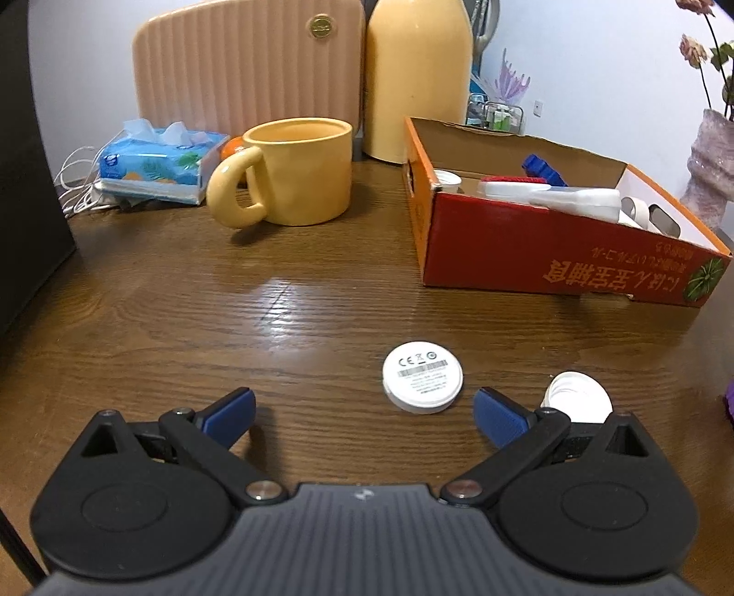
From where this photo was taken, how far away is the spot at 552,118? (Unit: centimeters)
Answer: Approximately 133 centimeters
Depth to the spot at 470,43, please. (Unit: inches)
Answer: Approximately 13 inches
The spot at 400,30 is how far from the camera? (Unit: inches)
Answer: Approximately 12 inches
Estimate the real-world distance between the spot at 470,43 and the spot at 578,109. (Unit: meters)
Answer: Approximately 1.23 meters
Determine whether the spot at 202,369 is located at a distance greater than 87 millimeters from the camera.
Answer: Yep
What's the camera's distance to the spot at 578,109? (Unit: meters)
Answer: Approximately 1.10 meters
